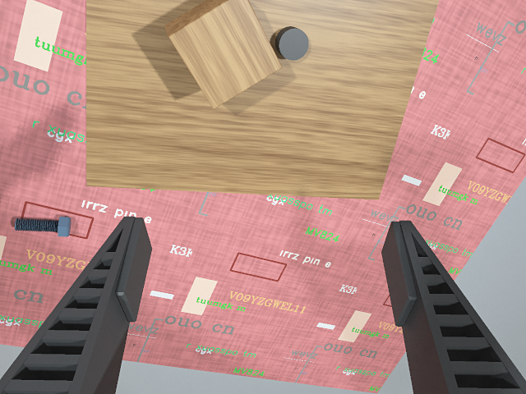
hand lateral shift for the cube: 0.03 m to the left
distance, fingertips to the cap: 0.25 m
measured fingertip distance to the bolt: 0.29 m
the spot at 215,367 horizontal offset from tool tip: 0.05 m to the left
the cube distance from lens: 0.29 m
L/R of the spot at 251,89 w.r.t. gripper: left
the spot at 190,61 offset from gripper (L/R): 0.05 m to the left
